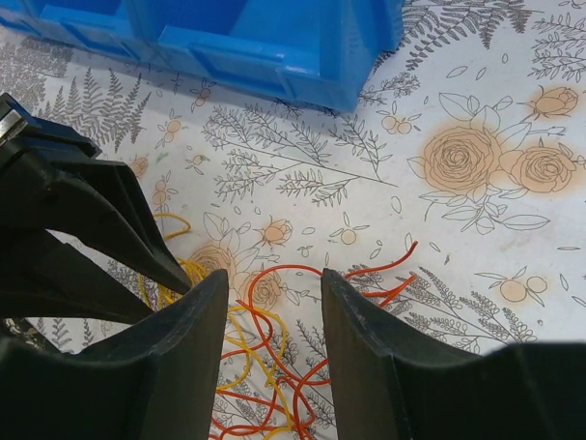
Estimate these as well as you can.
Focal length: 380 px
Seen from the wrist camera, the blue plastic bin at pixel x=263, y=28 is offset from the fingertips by 1.1 cm left.
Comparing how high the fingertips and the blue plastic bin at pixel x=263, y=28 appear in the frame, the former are lower.
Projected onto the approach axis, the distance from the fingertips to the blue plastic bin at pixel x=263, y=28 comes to 22.7 cm.
